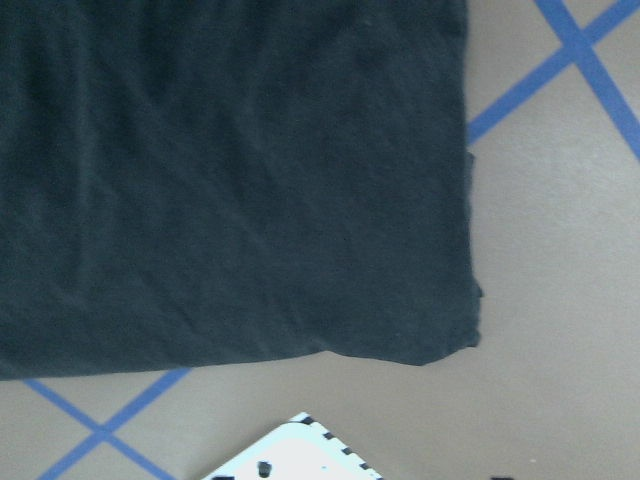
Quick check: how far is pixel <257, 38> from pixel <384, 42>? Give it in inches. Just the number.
2.4
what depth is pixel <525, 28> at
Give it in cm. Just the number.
22.1
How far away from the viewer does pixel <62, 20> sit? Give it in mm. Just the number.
224
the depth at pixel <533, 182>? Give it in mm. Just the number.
251
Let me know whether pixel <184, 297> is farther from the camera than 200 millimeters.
Yes.
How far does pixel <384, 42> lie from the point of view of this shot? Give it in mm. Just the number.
221
